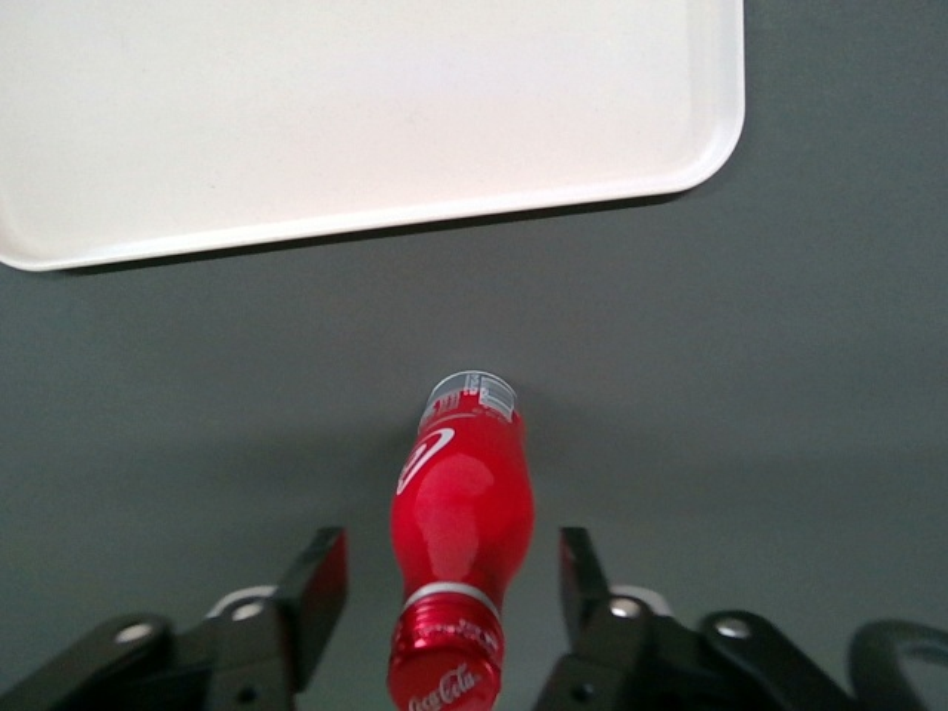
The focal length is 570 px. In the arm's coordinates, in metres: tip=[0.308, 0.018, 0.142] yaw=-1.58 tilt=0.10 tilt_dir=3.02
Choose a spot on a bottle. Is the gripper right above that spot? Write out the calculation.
Bottle: at (462, 507)
Going straight down, the gripper lands at: (445, 552)
Offset right in the image ≈ 0.003 m
Offset up in the image ≈ -0.001 m
Image right, in the arm's axes = (cos(yaw), sin(yaw)) = (cos(-1.58), sin(-1.58)) = (-0.009, -1.000)
Image up, in the arm's axes = (-sin(yaw), cos(yaw)) = (1.000, -0.009)
Move = offset right × image right + offset up × image up = 0.003 × (-0.009, -1.000) + (-0.001) × (1.000, -0.009) = (-0.001, -0.003) m
New position = tip + move = (0.308, 0.018) + (-0.001, -0.003) = (0.307, 0.015) m
Length of the move = √((-0.001)² + (-0.003)²) = 0.003 m
Lined up (within 0.02 m)? 0.003 < 0.02, so yes
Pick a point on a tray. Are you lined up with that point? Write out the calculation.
Tray: at (172, 126)
Going straight down, the gripper lands at: (445, 552)
Offset right in the image ≈ -0.139 m
Offset up in the image ≈ 0.137 m
Image right, in the arm's axes = (cos(yaw), sin(yaw)) = (cos(-1.58), sin(-1.58)) = (-0.009, -1.000)
Image up, in the arm's axes = (-sin(yaw), cos(yaw)) = (1.000, -0.009)
Move = offset right × image right + offset up × image up = -0.139 × (-0.009, -1.000) + 0.137 × (1.000, -0.009) = (0.138, 0.138) m
New position = tip + move = (0.308, 0.018) + (0.138, 0.138) = (0.446, 0.156) m
Length of the move = √(0.138² + 0.138²) = 0.195 m
Lined up (within 0.02 m)? 0.195 ≥ 0.02, so no
